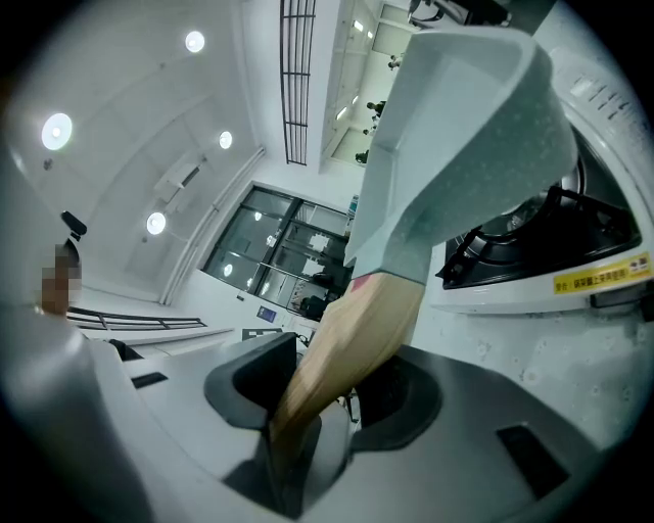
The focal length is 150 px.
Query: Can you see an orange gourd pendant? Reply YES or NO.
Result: NO
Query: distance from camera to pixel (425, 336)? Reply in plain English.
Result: The depth is 0.28m.
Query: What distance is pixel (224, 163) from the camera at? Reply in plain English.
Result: It's 3.96m away.
